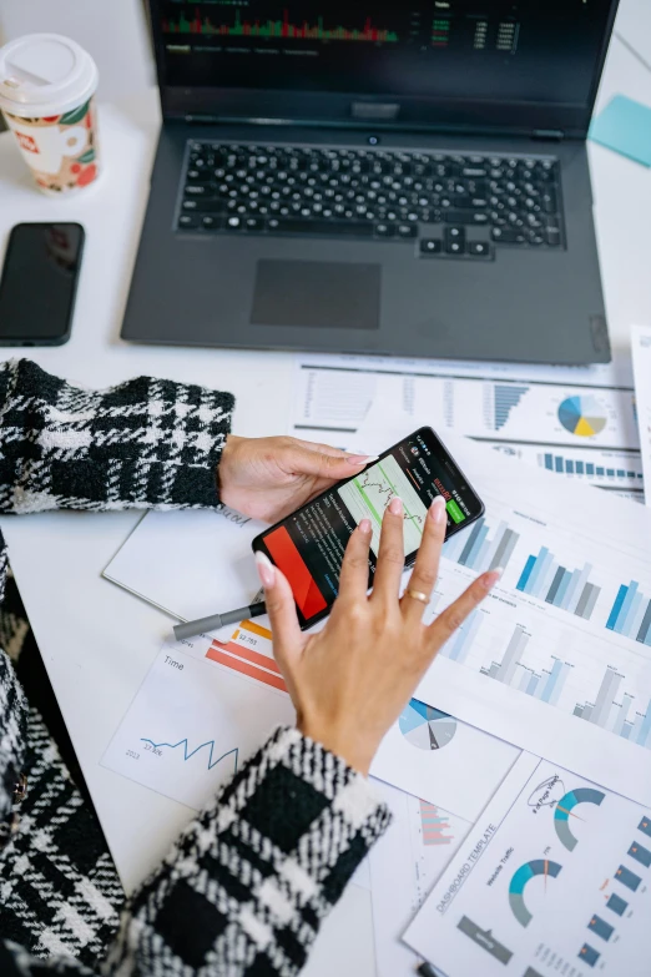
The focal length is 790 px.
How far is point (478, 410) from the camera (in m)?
0.776
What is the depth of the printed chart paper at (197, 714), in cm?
63.2
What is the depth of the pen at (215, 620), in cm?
65.3
